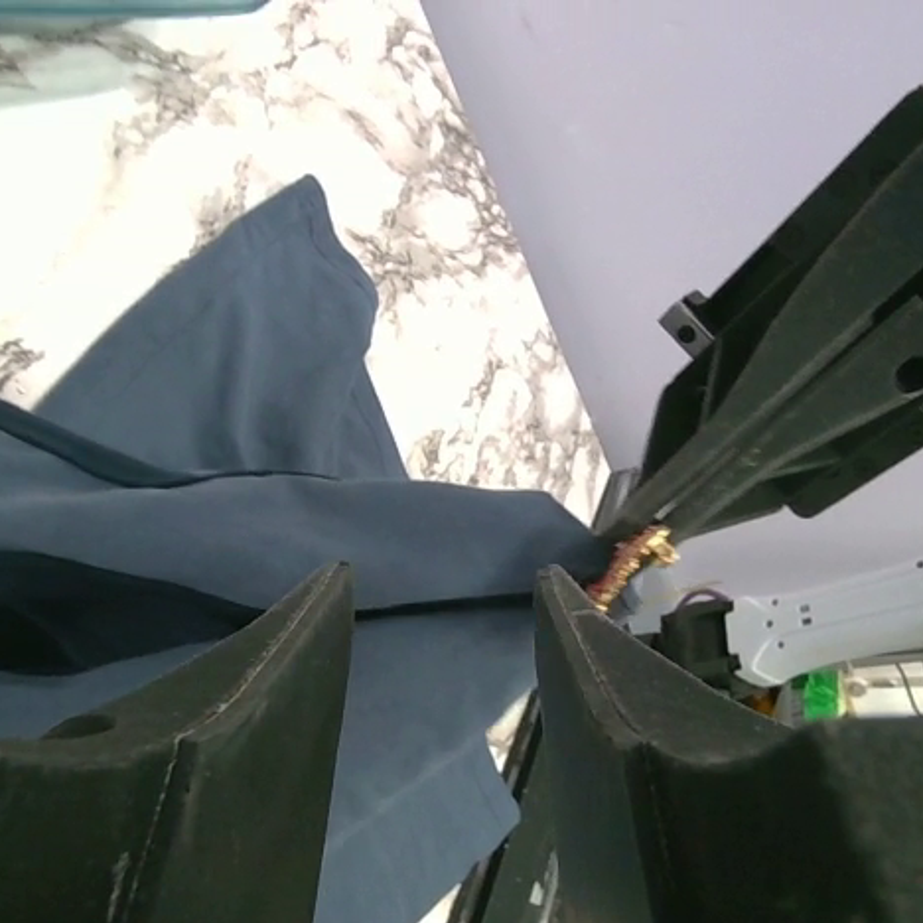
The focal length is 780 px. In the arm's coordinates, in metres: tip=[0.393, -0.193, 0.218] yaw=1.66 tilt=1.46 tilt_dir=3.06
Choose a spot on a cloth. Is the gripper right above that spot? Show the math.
Cloth: at (64, 551)
Spot straight below the gripper: (38, 675)
Offset right in the image ≈ -0.013 m, ignoring height (the point only appears right of the landing spot because of the viewpoint)
Offset up in the image ≈ 0.028 m
Image right, in the arm's axes = (cos(yaw), sin(yaw)) = (cos(1.66), sin(1.66)) = (-0.089, 0.996)
Image up, in the arm's axes = (-sin(yaw), cos(yaw)) = (-0.996, -0.089)
Move = offset right * image right + offset up * image up = -0.013 * (-0.089, 0.996) + 0.028 * (-0.996, -0.089) = (-0.027, -0.015) m
New position = tip + move = (0.393, -0.193) + (-0.027, -0.015) = (0.366, -0.208) m
Distance to move = sqrt((-0.027)^2 + (-0.015)^2) = 0.031 m
Lined up (within 0.02 m)? 0.031 >= 0.02, so no
